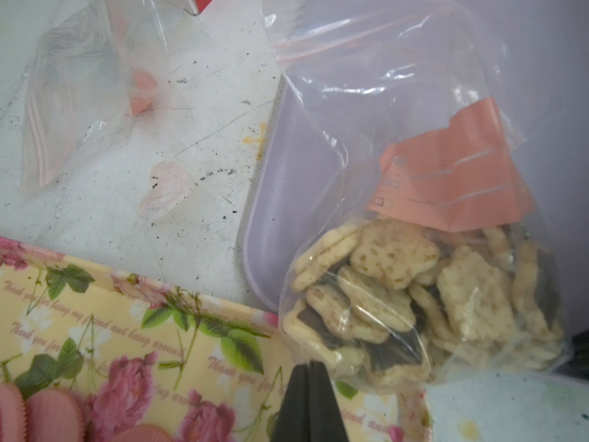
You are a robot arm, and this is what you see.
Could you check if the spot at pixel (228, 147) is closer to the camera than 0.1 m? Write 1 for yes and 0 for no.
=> 0
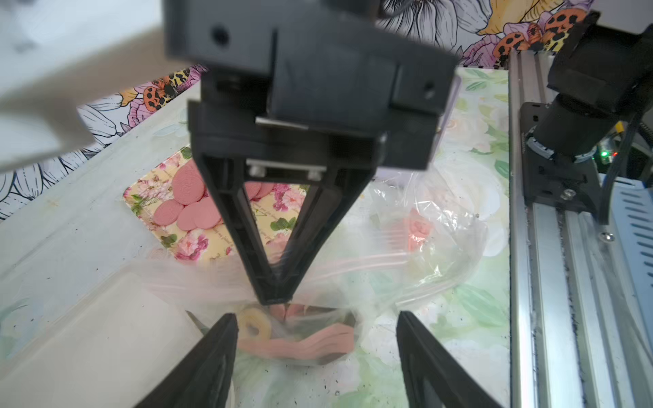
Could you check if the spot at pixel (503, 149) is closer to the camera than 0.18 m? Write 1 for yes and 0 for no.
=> 0
